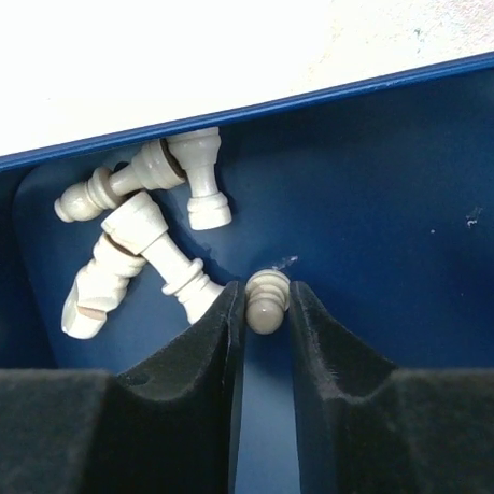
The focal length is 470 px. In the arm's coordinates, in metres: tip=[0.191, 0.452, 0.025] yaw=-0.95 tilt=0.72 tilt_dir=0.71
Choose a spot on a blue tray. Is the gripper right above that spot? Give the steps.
Blue tray: pixel (477, 192)
Where the gripper would land: (267, 290)
Gap right in the image ≈ 0.067 m
Gap up in the image ≈ 0.031 m
Image right, in the arm's axes = (cos(yaw), sin(yaw)) = (cos(-0.95), sin(-0.95)) = (0.582, -0.813)
Image up, in the arm's axes = (-sin(yaw), cos(yaw)) = (0.813, 0.582)
Move = gap right × image right + gap up × image up = 0.067 × (0.582, -0.813) + 0.031 × (0.813, 0.582) = (0.064, -0.036) m
Goal = tip + move = (0.191, 0.452) + (0.064, -0.036) = (0.255, 0.416) m
Length of the move = √(0.064² + (-0.036)²) = 0.073 m
Lined up (within 0.02 m)? 0.073 ≥ 0.02, so no
